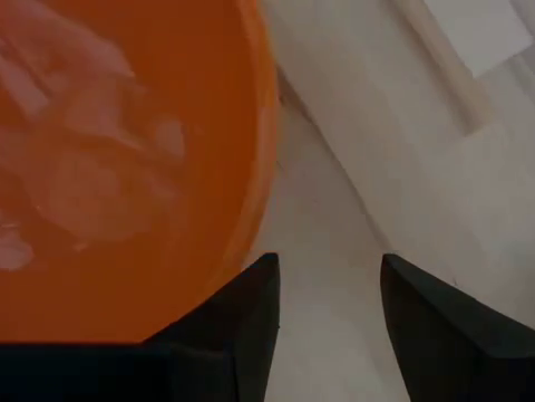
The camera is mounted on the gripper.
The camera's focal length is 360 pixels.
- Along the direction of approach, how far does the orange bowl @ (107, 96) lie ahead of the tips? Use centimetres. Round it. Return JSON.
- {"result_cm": 12}
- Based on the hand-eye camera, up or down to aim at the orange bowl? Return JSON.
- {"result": "up"}
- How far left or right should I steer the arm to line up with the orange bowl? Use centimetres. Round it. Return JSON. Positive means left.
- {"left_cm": 12}
